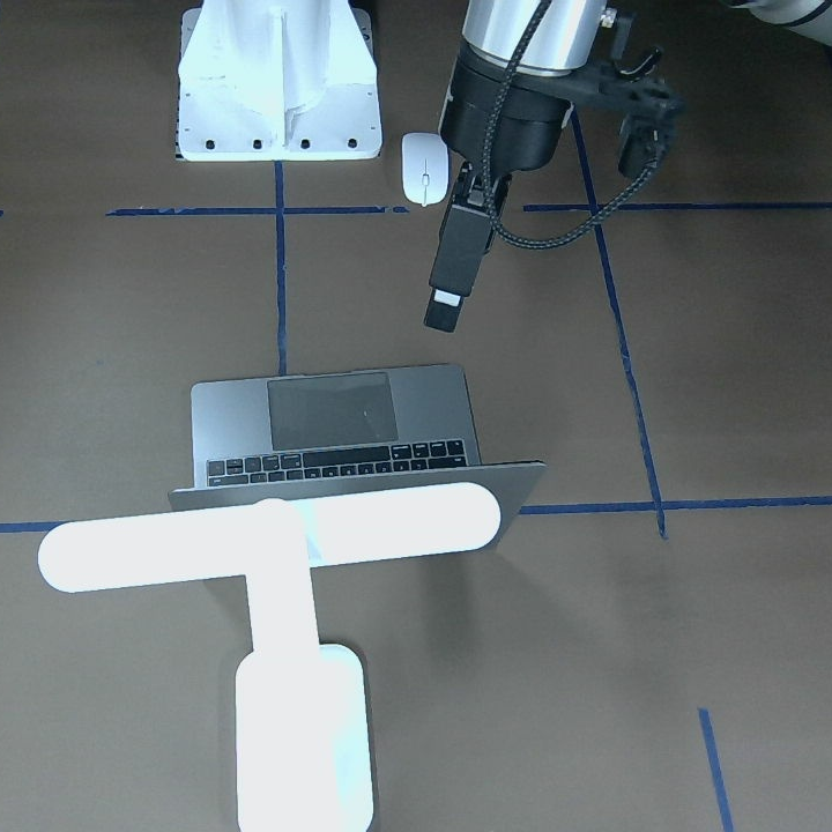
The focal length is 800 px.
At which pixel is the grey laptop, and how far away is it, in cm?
(261, 439), 86.1 cm
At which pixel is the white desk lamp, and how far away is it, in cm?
(305, 707), 43.5 cm
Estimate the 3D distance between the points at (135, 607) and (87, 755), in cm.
13.9
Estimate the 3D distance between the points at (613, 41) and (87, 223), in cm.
70.4
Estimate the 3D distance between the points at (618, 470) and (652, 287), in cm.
25.0
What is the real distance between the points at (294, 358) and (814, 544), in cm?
59.7
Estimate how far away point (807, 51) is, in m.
1.140
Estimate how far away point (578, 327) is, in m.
0.952
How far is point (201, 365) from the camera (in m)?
0.903
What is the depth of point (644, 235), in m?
1.012
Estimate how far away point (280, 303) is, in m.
0.942
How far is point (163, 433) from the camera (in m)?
0.874
